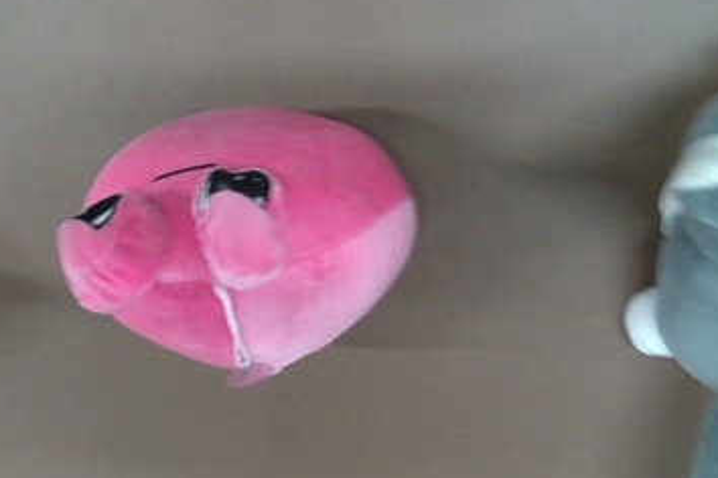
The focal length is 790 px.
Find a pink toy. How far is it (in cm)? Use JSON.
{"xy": [240, 233], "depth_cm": 31.7}
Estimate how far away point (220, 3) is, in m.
0.480
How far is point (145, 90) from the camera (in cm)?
51.1
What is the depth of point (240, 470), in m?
0.579
